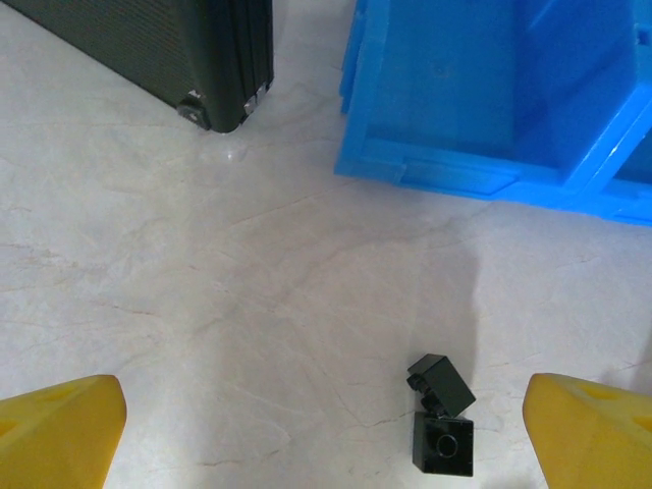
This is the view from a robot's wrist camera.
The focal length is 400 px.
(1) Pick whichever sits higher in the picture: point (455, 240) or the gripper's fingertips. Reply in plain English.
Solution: In the picture, point (455, 240) appears higher than the gripper's fingertips.
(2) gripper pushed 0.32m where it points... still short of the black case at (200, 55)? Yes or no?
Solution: no
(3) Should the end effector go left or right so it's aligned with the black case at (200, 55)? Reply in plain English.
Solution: Horizontally, the black case at (200, 55) is offset from the gripper to the left.
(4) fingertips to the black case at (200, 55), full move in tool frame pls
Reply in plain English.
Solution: The TCP reaches the black case at (200, 55) after a tool-frame translation of 0.059m to the left, 0.071m up and 0.147m forward.
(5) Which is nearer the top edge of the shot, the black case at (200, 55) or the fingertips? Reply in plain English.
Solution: The black case at (200, 55) is closer to the top edge than the fingertips.
